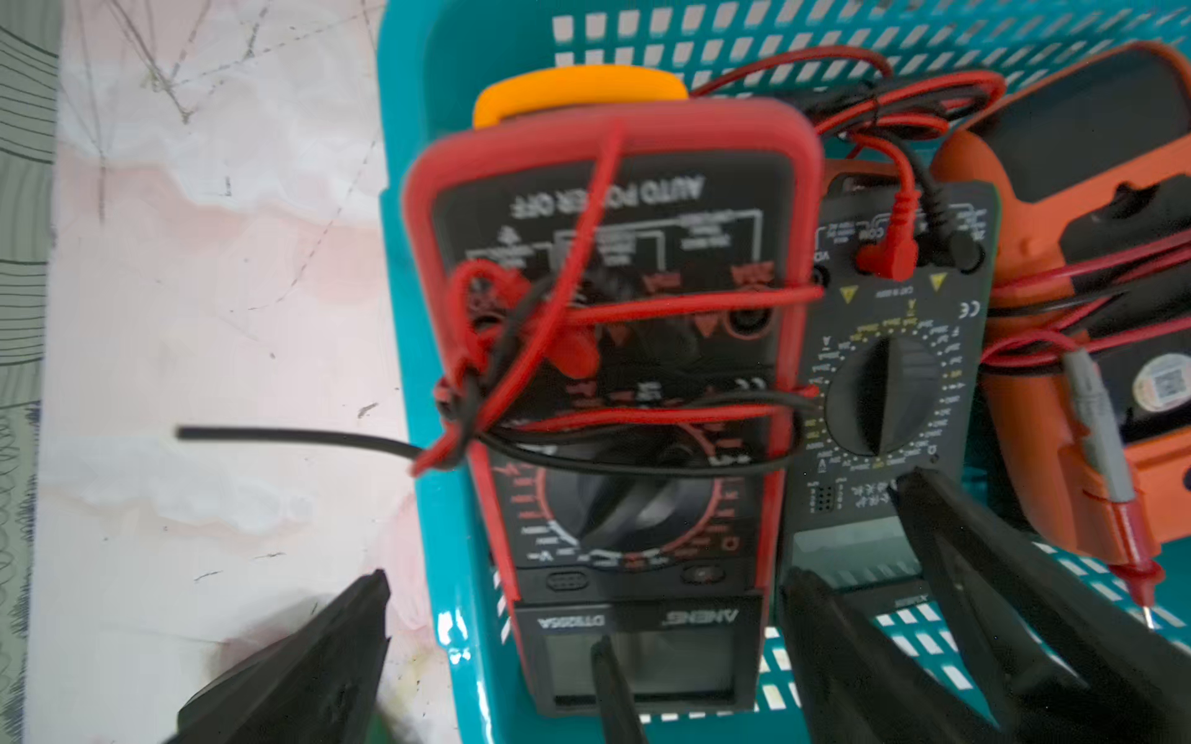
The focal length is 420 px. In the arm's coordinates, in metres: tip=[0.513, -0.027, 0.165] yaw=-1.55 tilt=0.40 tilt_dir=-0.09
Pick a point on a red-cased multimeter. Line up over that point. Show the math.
Red-cased multimeter: at (655, 571)
Going straight down, the gripper lands at: (583, 544)
Error right in the picture: about 0.022 m
Error up in the picture: about -0.010 m
Picture right, in the arm's axes = (cos(yaw), sin(yaw)) = (cos(-1.55), sin(-1.55)) = (0.021, -1.000)
Picture up, in the arm's axes = (-sin(yaw), cos(yaw)) = (1.000, 0.021)
Move = error right * picture right + error up * picture up = 0.022 * (0.021, -1.000) + (-0.010) * (1.000, 0.021) = (-0.010, -0.022) m
Goal = tip + move = (0.513, -0.027) + (-0.010, -0.022) = (0.503, -0.049) m
Distance to move = sqrt((-0.010)^2 + (-0.022)^2) = 0.024 m
Lined up to begin with (within 0.02 m)? 0.024 >= 0.02, so no
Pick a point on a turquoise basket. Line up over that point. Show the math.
Turquoise basket: at (453, 48)
Going straight down, the gripper lands at: (583, 544)
Error right in the picture: about -0.039 m
Error up in the picture: about 0.139 m
Picture right, in the arm's axes = (cos(yaw), sin(yaw)) = (cos(-1.55), sin(-1.55)) = (0.021, -1.000)
Picture up, in the arm's axes = (-sin(yaw), cos(yaw)) = (1.000, 0.021)
Move = error right * picture right + error up * picture up = -0.039 * (0.021, -1.000) + 0.139 * (1.000, 0.021) = (0.138, 0.042) m
Goal = tip + move = (0.513, -0.027) + (0.138, 0.042) = (0.651, 0.015) m
Distance to move = sqrt(0.138^2 + 0.042^2) = 0.144 m
Lined up to begin with (within 0.02 m)? 0.144 >= 0.02, so no
